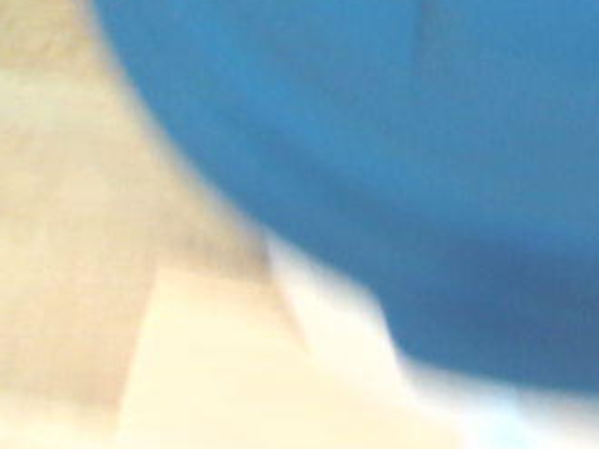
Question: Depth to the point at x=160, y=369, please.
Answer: 0.318 meters

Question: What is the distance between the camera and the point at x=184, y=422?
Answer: 0.314 meters

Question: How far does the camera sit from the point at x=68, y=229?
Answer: 0.329 meters

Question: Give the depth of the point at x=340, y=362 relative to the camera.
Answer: 0.314 meters

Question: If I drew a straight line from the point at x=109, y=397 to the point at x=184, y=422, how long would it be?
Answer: 0.022 meters

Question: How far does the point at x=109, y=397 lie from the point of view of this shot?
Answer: 0.317 meters

